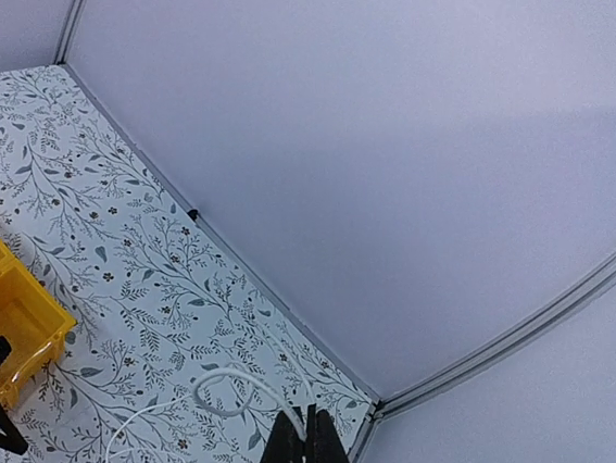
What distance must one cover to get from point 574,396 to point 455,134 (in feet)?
1.265

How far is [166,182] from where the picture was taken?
0.736 metres

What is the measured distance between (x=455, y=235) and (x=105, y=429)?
1.859ft

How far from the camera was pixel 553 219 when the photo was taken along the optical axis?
1.516ft

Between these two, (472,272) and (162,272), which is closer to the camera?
(472,272)

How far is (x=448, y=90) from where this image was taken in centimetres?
47.0

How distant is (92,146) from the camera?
0.665 m

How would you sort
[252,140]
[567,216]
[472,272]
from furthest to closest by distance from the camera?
1. [252,140]
2. [472,272]
3. [567,216]

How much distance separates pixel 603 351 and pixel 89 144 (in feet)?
3.106

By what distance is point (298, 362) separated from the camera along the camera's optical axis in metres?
0.642

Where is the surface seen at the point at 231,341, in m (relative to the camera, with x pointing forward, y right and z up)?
(0.590, -0.126, -0.183)

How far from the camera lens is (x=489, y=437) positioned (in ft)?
1.356

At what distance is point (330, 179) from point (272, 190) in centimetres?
11.6

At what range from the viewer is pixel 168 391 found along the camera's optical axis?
46.7 centimetres

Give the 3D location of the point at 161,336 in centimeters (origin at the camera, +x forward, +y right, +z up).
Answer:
(51.7, -22.2, -15.9)

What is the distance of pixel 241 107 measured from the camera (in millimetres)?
618

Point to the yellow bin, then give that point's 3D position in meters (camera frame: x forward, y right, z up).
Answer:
(15,313), at (0.385, -0.395, -0.111)

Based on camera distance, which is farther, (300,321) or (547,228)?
(300,321)
